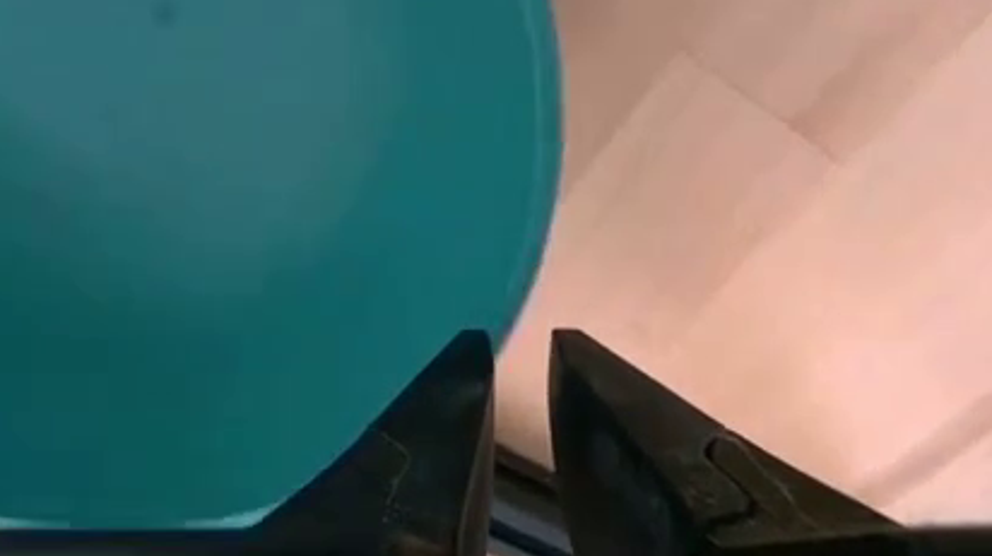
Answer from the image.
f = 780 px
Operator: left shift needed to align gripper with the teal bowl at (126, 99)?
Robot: Yes.
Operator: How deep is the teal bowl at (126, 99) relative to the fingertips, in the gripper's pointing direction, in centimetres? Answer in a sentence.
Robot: The approach-axis offset between the TCP and the teal bowl at (126, 99) is 6.4 centimetres.
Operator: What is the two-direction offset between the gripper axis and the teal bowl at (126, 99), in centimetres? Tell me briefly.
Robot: The gripper should go 8.0 centimetres left and 2.7 centimetres up.
